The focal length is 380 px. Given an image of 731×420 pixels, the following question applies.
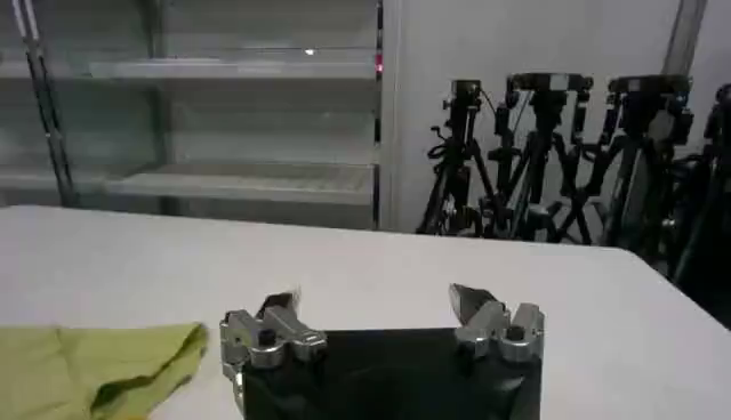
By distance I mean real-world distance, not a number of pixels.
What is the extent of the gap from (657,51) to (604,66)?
19.0cm

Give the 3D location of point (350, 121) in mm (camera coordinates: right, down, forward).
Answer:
(-76, -363, 1438)

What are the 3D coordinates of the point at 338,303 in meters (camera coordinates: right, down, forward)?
(-0.037, 0.100, 0.444)

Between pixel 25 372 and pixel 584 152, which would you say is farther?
pixel 584 152

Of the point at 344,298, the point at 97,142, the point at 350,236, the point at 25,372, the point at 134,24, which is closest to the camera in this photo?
the point at 25,372

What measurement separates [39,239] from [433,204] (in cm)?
111.8

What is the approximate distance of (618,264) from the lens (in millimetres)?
553

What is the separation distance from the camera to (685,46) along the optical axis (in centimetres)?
139.0

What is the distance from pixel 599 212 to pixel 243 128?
1.351m

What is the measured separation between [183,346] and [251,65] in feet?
3.016

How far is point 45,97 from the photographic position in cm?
105.6

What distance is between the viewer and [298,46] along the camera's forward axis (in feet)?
4.666

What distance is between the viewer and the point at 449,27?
1.452 m

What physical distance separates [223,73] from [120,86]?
0.508 metres

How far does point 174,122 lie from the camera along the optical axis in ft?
4.993

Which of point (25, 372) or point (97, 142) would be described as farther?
point (97, 142)

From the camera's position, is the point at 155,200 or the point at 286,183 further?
the point at 155,200

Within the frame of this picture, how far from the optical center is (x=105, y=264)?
533 mm

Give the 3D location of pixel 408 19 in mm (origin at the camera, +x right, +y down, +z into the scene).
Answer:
(148, -762, 1455)

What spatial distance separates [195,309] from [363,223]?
1105mm

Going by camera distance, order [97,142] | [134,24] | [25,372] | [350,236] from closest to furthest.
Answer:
1. [25,372]
2. [350,236]
3. [97,142]
4. [134,24]

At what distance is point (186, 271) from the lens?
516mm

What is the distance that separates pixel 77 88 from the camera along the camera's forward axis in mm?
1140
